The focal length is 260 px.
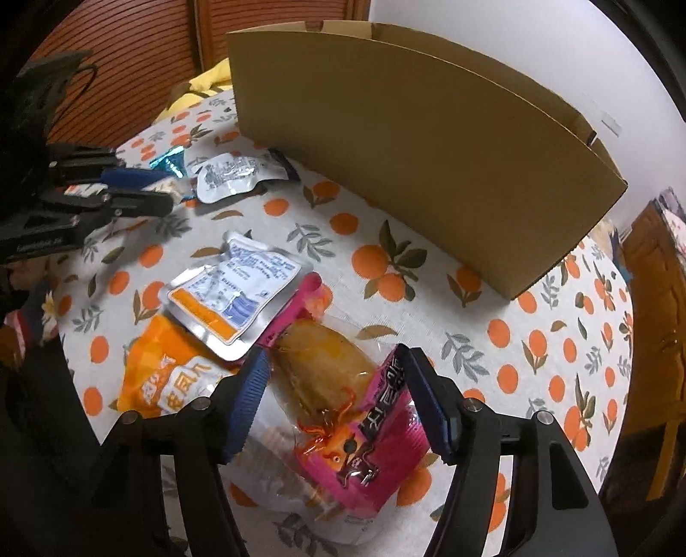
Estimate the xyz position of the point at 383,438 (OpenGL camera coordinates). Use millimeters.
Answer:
(20, -66, -97)

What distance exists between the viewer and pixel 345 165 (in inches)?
7.30

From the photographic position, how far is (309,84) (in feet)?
0.469

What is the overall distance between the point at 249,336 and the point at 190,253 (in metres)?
0.090

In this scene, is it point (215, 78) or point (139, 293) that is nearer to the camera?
point (139, 293)

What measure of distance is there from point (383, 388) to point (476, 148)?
0.126 metres

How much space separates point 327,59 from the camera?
0.118m

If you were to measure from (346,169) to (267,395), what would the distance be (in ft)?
0.539

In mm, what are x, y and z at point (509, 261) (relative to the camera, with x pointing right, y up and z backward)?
(111, 14, -143)

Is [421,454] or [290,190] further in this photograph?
[290,190]

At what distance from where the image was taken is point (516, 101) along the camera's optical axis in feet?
0.246

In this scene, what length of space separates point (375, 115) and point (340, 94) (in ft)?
0.092

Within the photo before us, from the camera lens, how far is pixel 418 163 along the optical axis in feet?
0.467

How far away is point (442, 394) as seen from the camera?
0.078 meters

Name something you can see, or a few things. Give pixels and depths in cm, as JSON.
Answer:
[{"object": "orange pouch", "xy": [167, 377], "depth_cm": 10.8}, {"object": "white-and-orange pouch", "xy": [232, 291], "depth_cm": 13.3}, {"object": "pink packet", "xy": [377, 433], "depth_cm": 9.7}]

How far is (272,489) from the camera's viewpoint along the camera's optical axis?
95 mm

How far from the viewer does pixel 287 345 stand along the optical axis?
116 millimetres

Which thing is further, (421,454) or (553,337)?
(553,337)
